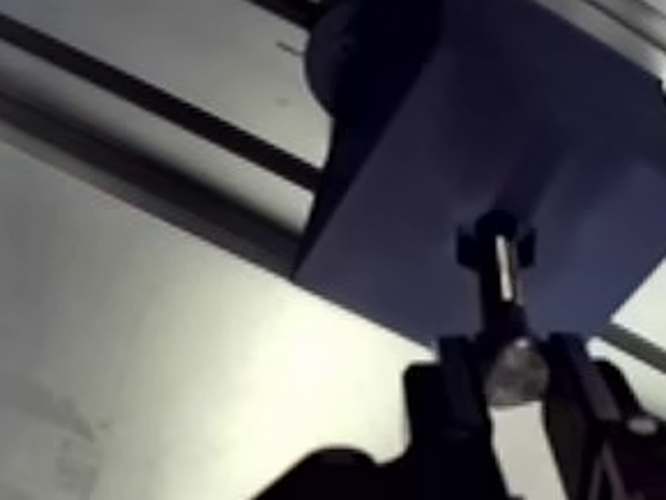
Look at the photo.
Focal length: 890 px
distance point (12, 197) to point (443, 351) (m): 0.184
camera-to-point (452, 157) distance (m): 0.194
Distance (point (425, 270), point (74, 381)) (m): 0.186
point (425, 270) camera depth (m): 0.212
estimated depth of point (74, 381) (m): 0.341
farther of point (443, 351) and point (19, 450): point (19, 450)
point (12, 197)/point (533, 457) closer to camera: point (12, 197)
